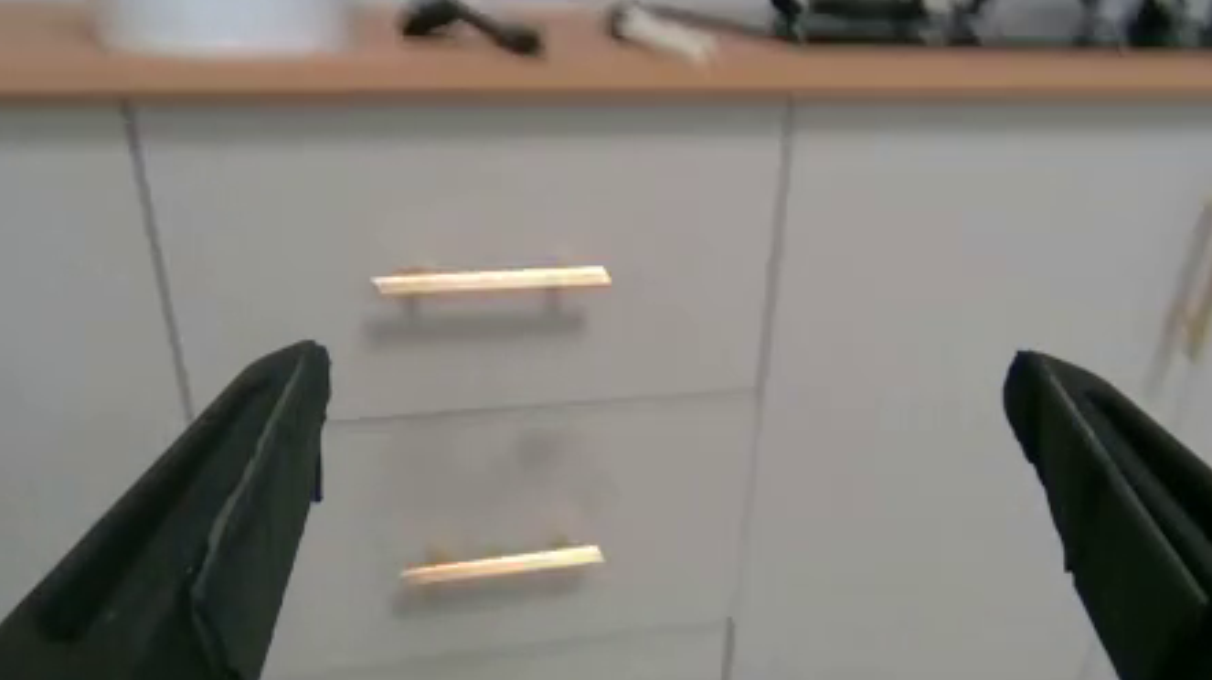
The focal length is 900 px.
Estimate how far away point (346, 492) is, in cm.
64.1
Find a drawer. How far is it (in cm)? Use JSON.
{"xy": [316, 201], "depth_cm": 54.0}
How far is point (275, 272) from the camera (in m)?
0.56
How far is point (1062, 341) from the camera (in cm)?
74.2
